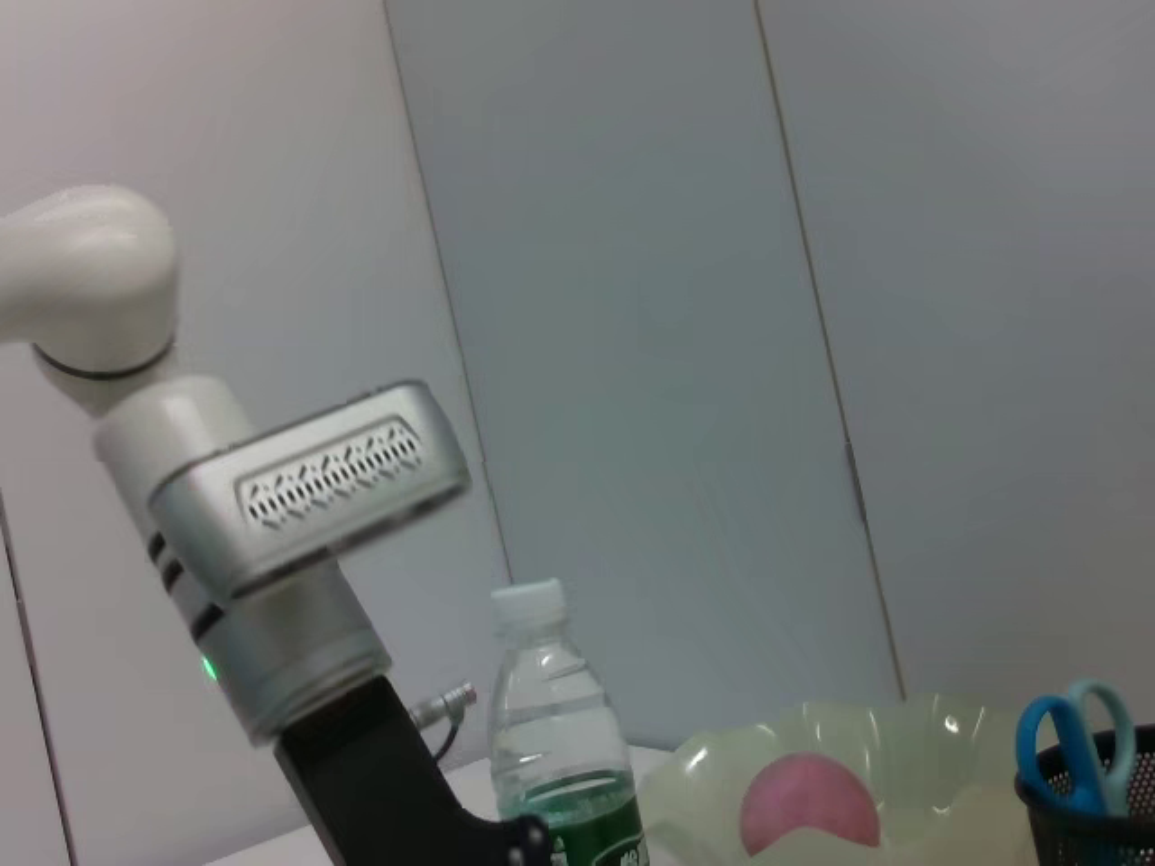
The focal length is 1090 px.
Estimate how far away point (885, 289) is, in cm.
62.4
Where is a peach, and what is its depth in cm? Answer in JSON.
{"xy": [811, 805], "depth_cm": 52.5}
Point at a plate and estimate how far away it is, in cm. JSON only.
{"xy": [939, 756], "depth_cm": 61.1}
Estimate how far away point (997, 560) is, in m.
0.60
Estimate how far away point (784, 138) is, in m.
0.66
